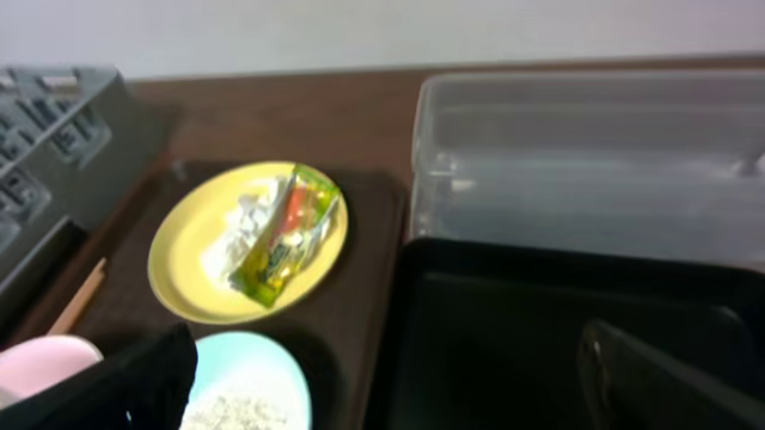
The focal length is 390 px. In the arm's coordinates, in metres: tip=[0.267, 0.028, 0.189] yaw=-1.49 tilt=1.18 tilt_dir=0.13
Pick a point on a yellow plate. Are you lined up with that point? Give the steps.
Yellow plate: pixel (208, 303)
Where the gripper would land if lowered straight down: below the image
Offset right in the image ≈ -0.169 m
Offset up in the image ≈ 0.130 m
Image right, in the arm's axes = (cos(yaw), sin(yaw)) = (cos(-1.49), sin(-1.49)) = (0.081, -0.997)
Image up, in the arm's axes = (-sin(yaw), cos(yaw)) = (0.997, 0.081)
Move = offset right × image right + offset up × image up = -0.169 × (0.081, -0.997) + 0.130 × (0.997, 0.081) = (0.116, 0.179) m
New position = tip + move = (0.267, 0.028) + (0.116, 0.179) = (0.383, 0.207) m
Length of the move = √(0.116² + 0.179²) = 0.213 m
Lined up (within 0.02 m)? 0.213 ≥ 0.02, so no
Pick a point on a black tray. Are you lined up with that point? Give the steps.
Black tray: pixel (495, 305)
Where the gripper would land if lowered straight down: below the image
Offset right in the image ≈ 0.071 m
Offset up in the image ≈ 0.120 m
Image right, in the arm's axes = (cos(yaw), sin(yaw)) = (cos(-1.49), sin(-1.49)) = (0.081, -0.997)
Image up, in the arm's axes = (-sin(yaw), cos(yaw)) = (0.997, 0.081)
Move = offset right × image right + offset up × image up = 0.071 × (0.081, -0.997) + 0.120 × (0.997, 0.081) = (0.125, -0.061) m
New position = tip + move = (0.267, 0.028) + (0.125, -0.061) = (0.392, -0.033) m
Length of the move = √(0.125² + (-0.061)²) = 0.139 m
Lined up (within 0.02 m)? 0.139 ≥ 0.02, so no
